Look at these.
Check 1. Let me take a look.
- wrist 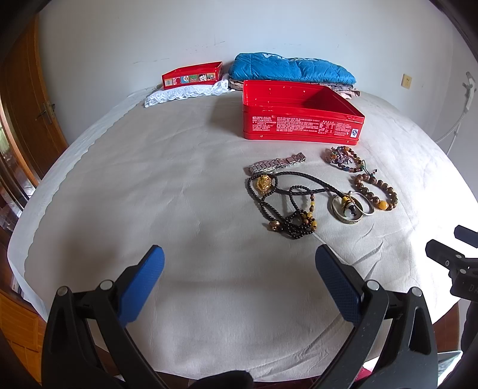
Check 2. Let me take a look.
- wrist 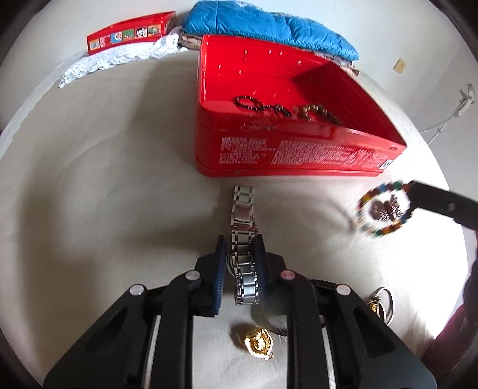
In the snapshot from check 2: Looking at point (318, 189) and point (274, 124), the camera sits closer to point (274, 124).
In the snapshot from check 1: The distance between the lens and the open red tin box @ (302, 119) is 11.6 in.
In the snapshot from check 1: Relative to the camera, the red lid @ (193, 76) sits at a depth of 22.3 in.
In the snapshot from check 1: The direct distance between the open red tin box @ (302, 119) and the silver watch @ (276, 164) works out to 4.2 in.
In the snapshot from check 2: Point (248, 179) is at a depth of 6.4 in.
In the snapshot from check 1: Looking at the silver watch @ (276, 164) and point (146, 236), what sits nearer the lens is point (146, 236).
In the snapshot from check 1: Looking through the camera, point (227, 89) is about 22.4 in away.
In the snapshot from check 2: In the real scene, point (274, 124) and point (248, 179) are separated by 2.4 in, point to point.
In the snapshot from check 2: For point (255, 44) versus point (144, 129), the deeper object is point (255, 44).
